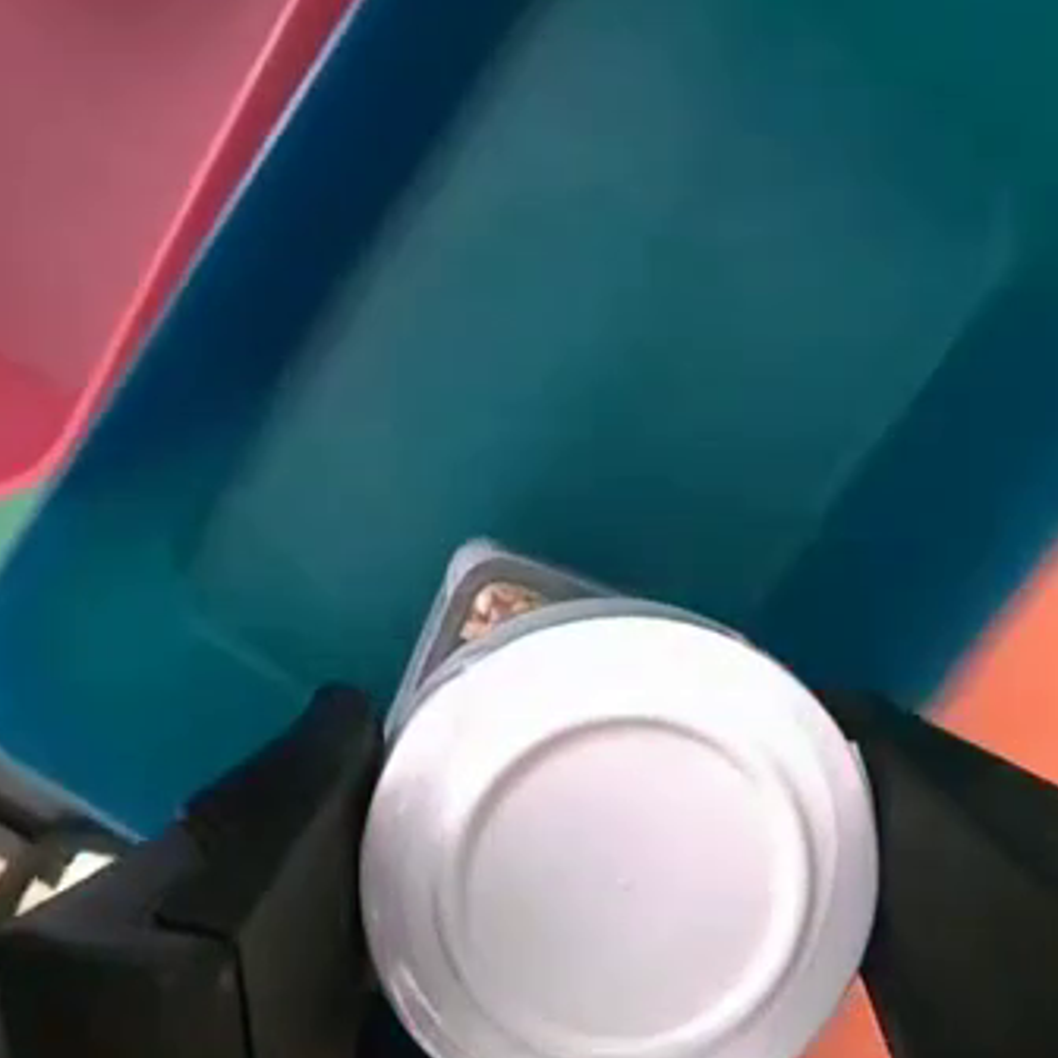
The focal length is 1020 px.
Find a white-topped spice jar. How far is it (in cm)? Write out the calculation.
Location: (621, 851)
Endpoints: (374, 784), (862, 954)
Size in the image = √((862 - 374)² + (954 - 784)²) = 517 px
True size ≈ 4.4 cm
Distance from the camera = focal length · true size / size in the image = 1020 · 4.4 / 517 = 8.7 cm
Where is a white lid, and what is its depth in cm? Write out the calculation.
Location: (621, 741)
Endpoints: (374, 783), (861, 955)
Size in the image = √((861 - 374)² + (955 - 783)²) = 516 px
True size ≈ 4.4 cm
Distance from the camera = focal length · true size / size in the image = 1020 · 4.4 / 516 = 8.7 cm
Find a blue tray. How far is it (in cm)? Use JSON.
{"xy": [807, 332], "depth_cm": 20.5}
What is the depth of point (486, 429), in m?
0.207
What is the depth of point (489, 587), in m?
0.160
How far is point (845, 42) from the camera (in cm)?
18.5
